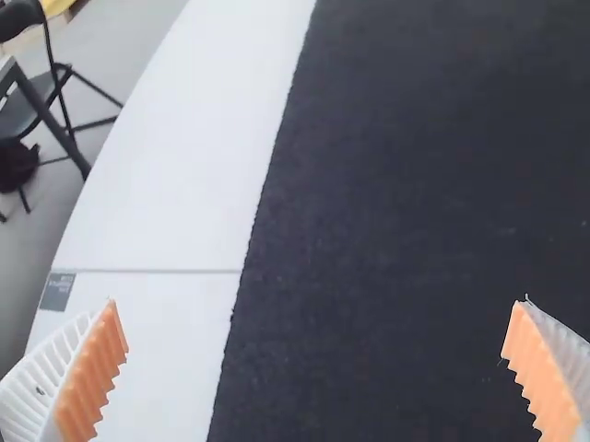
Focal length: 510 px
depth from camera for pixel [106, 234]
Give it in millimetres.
521 millimetres
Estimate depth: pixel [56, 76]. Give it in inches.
58.2 inches
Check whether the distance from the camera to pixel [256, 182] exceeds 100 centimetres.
no
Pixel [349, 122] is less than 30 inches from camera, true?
yes
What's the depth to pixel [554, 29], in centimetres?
52.8 centimetres
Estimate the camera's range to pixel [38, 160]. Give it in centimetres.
223.1 centimetres
